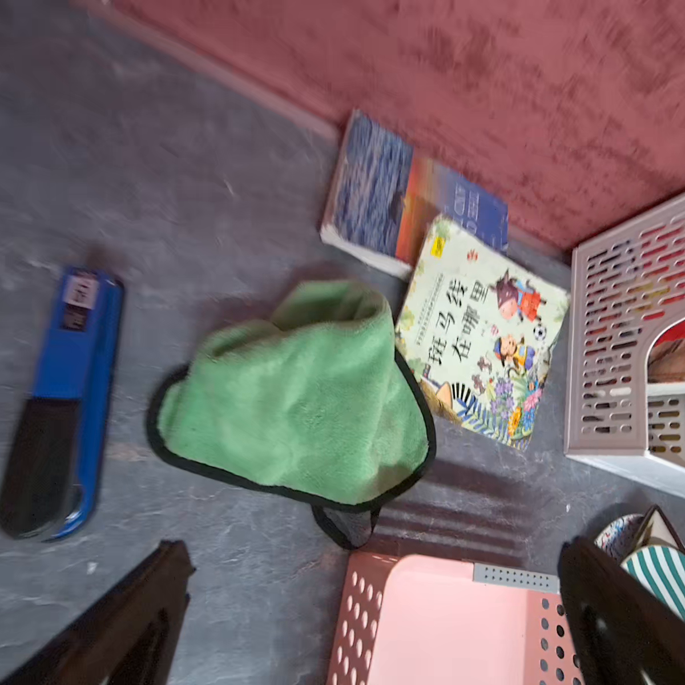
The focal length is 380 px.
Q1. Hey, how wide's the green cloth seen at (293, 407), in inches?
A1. 6.1 inches

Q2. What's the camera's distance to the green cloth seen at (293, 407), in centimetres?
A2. 28.4 centimetres

